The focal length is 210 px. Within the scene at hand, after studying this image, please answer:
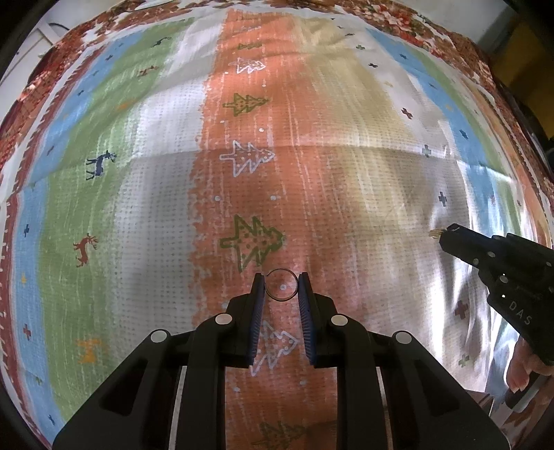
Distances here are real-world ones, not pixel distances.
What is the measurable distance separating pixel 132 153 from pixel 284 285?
0.170 m

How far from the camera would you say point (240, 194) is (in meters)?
0.150

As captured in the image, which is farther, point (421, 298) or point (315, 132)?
point (315, 132)

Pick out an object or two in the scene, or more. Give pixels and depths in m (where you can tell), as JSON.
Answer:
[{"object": "patterned cloth", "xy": [138, 194], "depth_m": 0.138}, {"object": "thin round ring", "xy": [280, 285]}]

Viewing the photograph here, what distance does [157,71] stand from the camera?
185 millimetres

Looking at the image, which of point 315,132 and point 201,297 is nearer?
point 201,297

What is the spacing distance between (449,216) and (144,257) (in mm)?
274

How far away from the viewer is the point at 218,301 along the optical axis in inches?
4.91

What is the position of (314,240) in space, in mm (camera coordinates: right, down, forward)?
(23, 8, 147)

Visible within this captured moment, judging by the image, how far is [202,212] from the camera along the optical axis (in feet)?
0.466

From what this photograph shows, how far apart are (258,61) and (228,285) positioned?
9.88 inches

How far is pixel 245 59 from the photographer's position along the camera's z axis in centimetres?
19.9

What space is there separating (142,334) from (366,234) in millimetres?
177

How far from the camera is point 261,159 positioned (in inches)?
6.34

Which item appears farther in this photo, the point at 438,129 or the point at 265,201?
the point at 438,129

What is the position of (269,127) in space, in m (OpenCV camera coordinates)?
(-0.010, -0.088, 0.171)

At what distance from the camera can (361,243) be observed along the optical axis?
0.150 meters

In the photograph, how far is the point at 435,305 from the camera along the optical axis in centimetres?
14.3
